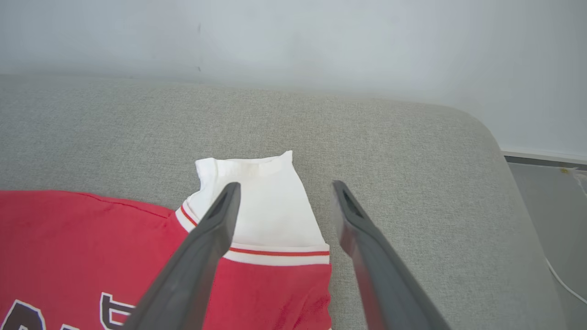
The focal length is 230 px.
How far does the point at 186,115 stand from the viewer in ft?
1.008

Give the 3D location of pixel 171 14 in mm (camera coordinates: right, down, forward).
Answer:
(-221, -303, 394)

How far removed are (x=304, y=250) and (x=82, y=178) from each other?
0.266 meters

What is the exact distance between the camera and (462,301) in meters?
0.219

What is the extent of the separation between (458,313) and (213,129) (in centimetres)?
34.2

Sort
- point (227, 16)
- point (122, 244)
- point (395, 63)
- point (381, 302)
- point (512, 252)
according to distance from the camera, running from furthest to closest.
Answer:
point (395, 63), point (227, 16), point (512, 252), point (122, 244), point (381, 302)

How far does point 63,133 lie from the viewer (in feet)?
0.921

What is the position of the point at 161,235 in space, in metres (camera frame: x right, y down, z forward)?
(-0.134, 0.053, 0.224)

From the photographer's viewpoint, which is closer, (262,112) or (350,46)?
(262,112)

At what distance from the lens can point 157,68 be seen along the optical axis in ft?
1.607

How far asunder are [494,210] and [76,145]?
1.735 ft

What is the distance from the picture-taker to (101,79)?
1.129 feet

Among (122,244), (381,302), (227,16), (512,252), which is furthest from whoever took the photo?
(227,16)

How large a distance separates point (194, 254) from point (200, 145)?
239mm

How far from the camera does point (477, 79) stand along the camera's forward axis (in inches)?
18.27

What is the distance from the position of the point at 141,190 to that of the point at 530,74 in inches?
28.58

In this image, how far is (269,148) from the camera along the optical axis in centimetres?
28.4

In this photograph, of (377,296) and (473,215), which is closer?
(377,296)

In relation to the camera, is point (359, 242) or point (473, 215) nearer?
point (359, 242)

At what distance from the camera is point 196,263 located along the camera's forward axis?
6.7 cm

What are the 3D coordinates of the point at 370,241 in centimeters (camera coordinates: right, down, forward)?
(2.6, 2.0, 7.7)

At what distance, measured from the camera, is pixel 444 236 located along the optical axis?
247mm

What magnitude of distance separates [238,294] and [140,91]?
32.3 cm
